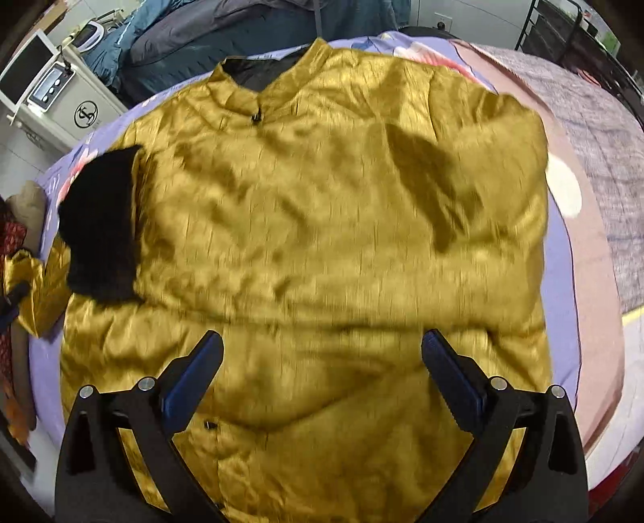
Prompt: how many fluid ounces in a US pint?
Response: 16 fl oz

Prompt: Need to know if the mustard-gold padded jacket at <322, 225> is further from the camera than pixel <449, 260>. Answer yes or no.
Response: yes

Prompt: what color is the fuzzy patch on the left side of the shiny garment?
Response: black

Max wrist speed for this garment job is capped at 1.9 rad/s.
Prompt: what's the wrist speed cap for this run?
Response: The wrist speed is capped at 1.9 rad/s.

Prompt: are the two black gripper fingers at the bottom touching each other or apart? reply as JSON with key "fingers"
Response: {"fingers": "apart"}

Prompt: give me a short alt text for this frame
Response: A shiny gold garment lies spread out on a round padded surface in front of a black two-finger gripper.

